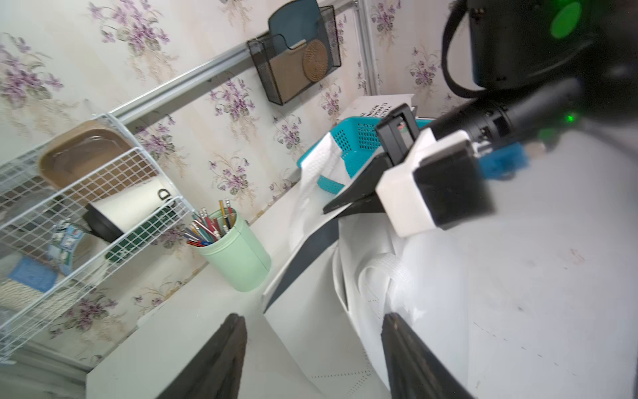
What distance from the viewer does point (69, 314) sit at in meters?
0.492

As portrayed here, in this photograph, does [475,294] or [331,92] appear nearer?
[475,294]

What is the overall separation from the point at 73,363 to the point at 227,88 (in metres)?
0.707

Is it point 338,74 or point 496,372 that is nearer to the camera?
point 496,372

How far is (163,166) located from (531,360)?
0.749 meters

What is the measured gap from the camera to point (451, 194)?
0.330 feet

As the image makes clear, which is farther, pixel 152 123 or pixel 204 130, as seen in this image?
pixel 204 130

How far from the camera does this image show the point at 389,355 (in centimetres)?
8.7

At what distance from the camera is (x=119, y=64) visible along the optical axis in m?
0.451

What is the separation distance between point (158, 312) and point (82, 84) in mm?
490

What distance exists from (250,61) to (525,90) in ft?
2.076

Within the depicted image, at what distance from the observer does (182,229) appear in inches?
23.80

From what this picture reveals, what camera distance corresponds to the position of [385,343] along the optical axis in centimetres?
9.2

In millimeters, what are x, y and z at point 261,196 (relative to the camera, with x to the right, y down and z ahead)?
(-176, 0, 738)

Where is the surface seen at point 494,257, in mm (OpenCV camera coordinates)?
(316, 100, 394)

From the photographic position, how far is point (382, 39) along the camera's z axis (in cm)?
82.2

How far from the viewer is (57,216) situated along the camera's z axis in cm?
35.8
